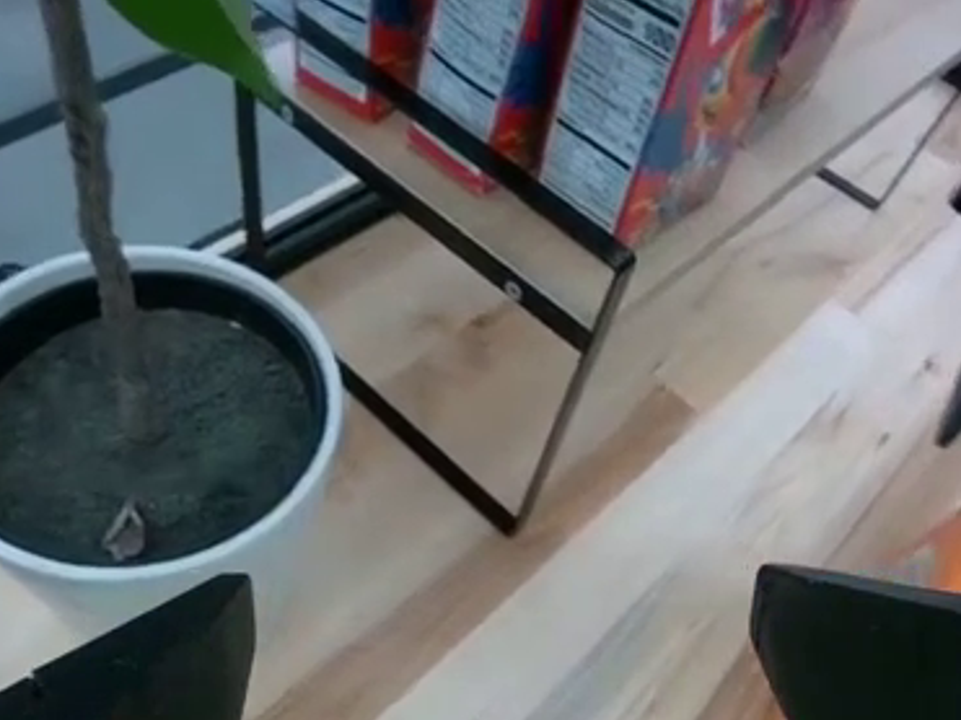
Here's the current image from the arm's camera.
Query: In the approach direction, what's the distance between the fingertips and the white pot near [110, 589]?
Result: 11.4 centimetres.
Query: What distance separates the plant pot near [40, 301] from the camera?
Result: 29.3 centimetres.
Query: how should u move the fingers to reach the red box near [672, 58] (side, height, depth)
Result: 6.3 centimetres right; 8.4 centimetres up; 17.7 centimetres forward.
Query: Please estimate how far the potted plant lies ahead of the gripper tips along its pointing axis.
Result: 16.4 centimetres.
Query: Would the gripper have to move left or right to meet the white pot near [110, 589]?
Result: Left.
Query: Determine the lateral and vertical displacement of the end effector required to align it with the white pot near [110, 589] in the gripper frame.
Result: 9.9 centimetres left; 5.9 centimetres down.
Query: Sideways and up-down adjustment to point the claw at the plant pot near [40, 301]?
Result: 14.5 centimetres left; 0.9 centimetres up.
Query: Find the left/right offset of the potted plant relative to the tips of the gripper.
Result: 10.8 centimetres left.
